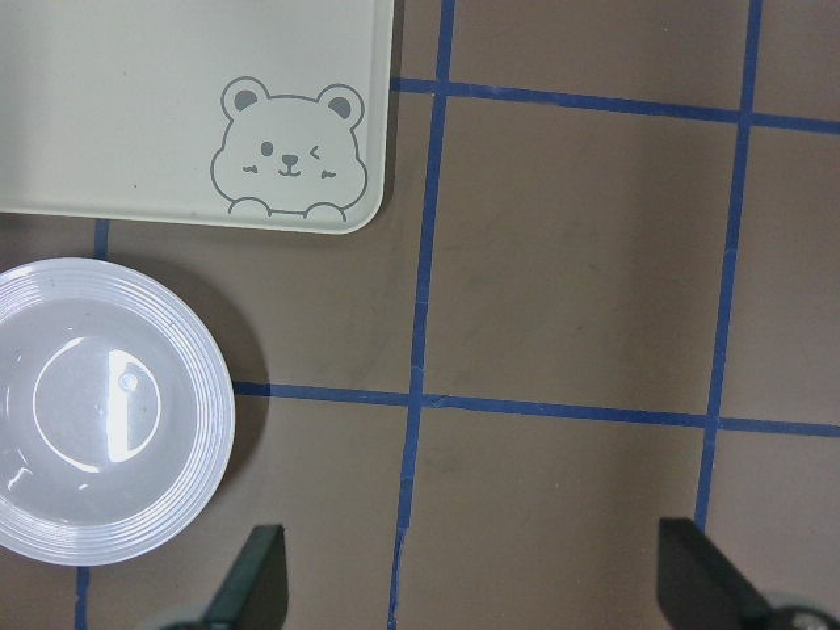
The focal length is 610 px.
Prompt: Please estimate the fingertips' distance from the white round plate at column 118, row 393. Use a full sentence.
Response: From the fingertips, the distance to the white round plate comes to 38.5cm.

